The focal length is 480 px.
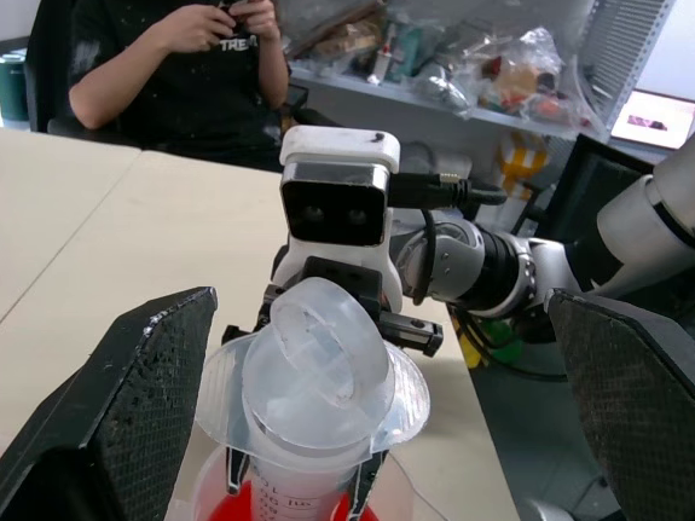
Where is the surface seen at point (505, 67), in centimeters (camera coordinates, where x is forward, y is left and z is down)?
(144.8, -47.9, -58.5)

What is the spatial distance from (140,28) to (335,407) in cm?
102.5

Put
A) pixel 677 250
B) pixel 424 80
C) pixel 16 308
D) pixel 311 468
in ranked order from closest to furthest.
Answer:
pixel 311 468, pixel 677 250, pixel 16 308, pixel 424 80

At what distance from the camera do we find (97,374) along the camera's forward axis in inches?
2.49

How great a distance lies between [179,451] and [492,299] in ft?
0.952

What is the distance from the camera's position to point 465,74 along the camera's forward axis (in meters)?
1.465

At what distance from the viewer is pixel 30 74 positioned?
0.999 meters

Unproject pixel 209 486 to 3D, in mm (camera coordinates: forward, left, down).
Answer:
(190, 56, 93)

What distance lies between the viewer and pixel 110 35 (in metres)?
0.908

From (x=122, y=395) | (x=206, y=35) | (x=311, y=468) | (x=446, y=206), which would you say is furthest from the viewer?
(x=206, y=35)

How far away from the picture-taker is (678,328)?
0.250ft

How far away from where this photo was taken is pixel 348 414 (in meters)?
0.130

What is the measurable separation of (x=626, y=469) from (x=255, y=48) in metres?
1.113

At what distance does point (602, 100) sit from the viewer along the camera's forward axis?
5.098ft

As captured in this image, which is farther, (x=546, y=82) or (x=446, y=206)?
(x=546, y=82)

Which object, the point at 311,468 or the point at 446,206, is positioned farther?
the point at 446,206

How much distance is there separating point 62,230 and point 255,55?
2.422ft

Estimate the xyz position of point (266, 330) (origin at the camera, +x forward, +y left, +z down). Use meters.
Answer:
(0.135, 0.023, 0.020)

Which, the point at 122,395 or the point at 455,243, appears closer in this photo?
the point at 122,395

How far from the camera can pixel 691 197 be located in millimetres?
272

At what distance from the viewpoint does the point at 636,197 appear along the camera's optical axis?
0.305 m

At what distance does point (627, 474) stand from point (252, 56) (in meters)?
1.109
